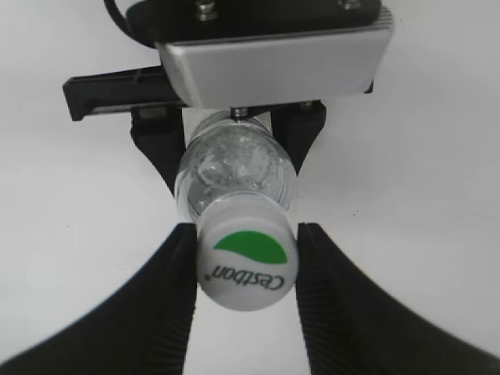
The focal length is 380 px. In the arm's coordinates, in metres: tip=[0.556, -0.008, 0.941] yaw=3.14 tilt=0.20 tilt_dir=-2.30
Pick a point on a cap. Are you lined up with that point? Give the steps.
Cap: pixel (246, 265)
Spot straight below the gripper: (248, 253)
Offset right in the image ≈ -0.002 m
Offset up in the image ≈ 0.002 m
Image right, in the arm's axes = (cos(yaw), sin(yaw)) = (cos(3.14), sin(3.14)) = (-1.000, 0.002)
Image up, in the arm's axes = (-sin(yaw), cos(yaw)) = (-0.002, -1.000)
Move = offset right × image right + offset up × image up = -0.002 × (-1.000, 0.002) + 0.002 × (-0.002, -1.000) = (0.002, -0.002) m
New position = tip + move = (0.556, -0.008) + (0.002, -0.002) = (0.558, -0.010) m
Distance to move = √(0.002² + (-0.002)²) = 0.003 m
Lined up (within 0.02 m)? 0.003 < 0.02, so yes
